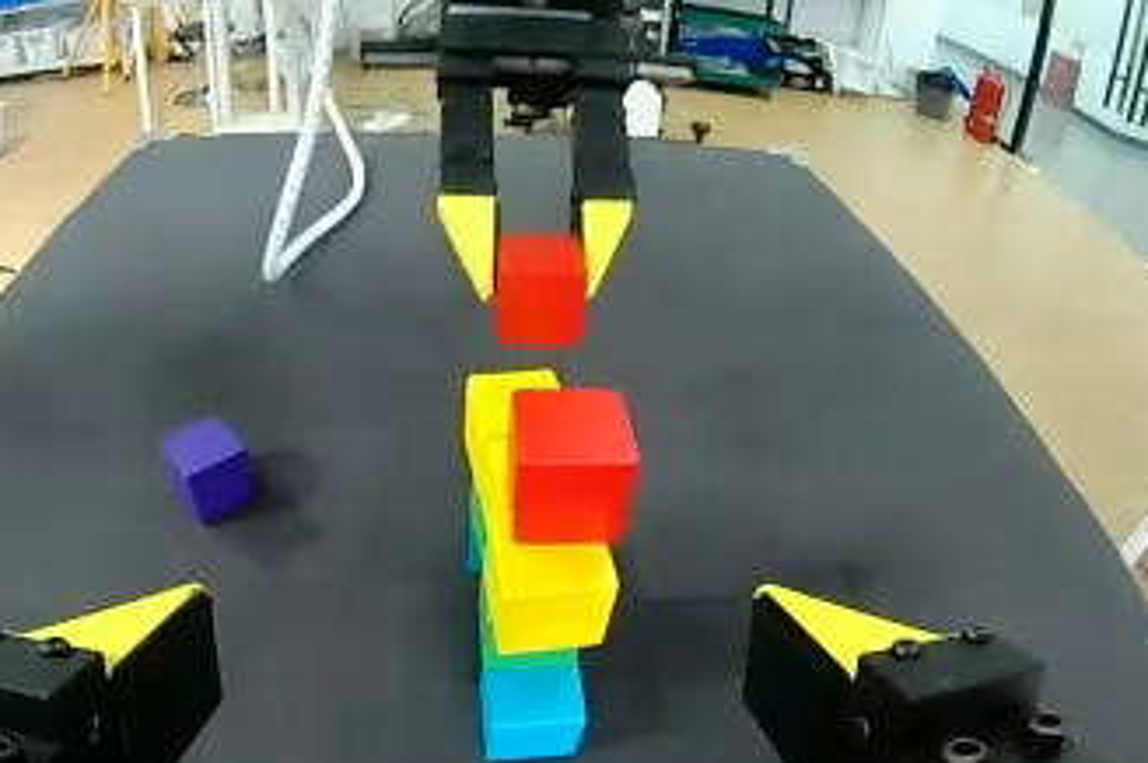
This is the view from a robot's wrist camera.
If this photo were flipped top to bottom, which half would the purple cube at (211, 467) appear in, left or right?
left
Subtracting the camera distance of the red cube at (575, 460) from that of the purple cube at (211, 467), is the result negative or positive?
positive
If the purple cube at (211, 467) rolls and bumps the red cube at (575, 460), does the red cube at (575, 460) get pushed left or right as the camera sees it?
right
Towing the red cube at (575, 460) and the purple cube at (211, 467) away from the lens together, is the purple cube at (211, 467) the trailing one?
no
